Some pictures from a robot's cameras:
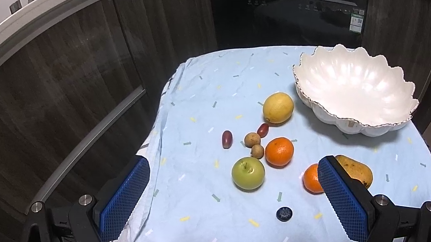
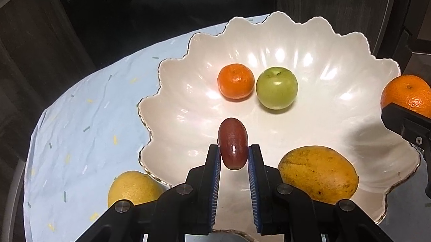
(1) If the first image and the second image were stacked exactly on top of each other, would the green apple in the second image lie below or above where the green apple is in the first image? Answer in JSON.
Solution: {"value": "above"}
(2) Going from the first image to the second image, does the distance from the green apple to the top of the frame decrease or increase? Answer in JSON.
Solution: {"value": "decrease"}
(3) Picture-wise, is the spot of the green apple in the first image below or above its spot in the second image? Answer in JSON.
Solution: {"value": "below"}
